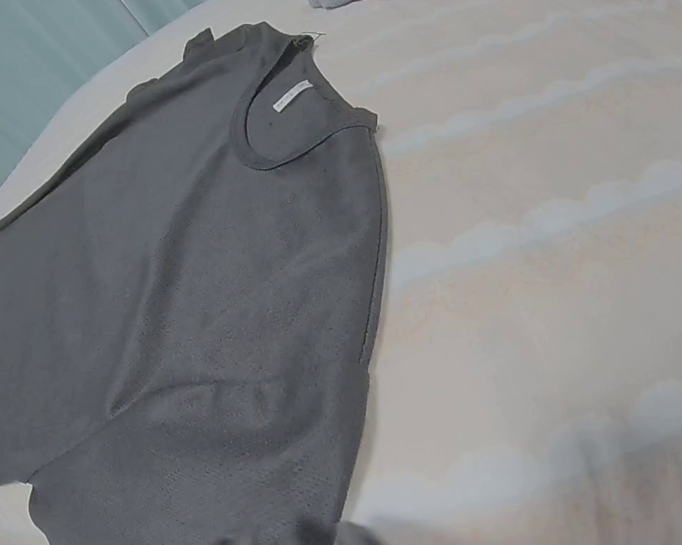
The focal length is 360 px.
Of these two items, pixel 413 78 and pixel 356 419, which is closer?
pixel 356 419

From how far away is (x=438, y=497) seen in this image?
91 millimetres

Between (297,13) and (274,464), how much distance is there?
0.494m

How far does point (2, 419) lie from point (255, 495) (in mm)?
231

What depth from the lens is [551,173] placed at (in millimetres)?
145

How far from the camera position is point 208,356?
0.452 feet

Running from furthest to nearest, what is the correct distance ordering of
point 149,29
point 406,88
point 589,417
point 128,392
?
point 149,29 → point 406,88 → point 128,392 → point 589,417

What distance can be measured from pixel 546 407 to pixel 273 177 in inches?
6.71

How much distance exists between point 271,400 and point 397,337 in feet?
0.158

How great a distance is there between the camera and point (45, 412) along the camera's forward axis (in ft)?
0.526

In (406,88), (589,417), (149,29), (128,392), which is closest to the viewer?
(589,417)

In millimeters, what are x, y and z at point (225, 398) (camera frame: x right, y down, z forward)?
(-41, 44, 119)

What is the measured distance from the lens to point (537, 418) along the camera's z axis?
0.309ft

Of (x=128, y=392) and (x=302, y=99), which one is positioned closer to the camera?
(x=128, y=392)

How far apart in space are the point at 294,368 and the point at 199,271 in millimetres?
86

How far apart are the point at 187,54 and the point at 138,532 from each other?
20.33 inches

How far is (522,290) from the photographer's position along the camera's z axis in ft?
0.389

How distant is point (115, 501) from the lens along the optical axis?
0.107m

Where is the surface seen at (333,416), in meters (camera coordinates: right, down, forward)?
(-0.002, 0.044, 0.107)

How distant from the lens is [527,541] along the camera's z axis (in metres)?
0.079

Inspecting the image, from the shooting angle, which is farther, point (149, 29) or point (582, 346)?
point (149, 29)

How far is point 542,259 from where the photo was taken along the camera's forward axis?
4.85 inches

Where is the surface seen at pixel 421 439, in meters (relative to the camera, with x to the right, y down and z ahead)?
(0.025, 0.049, 0.101)
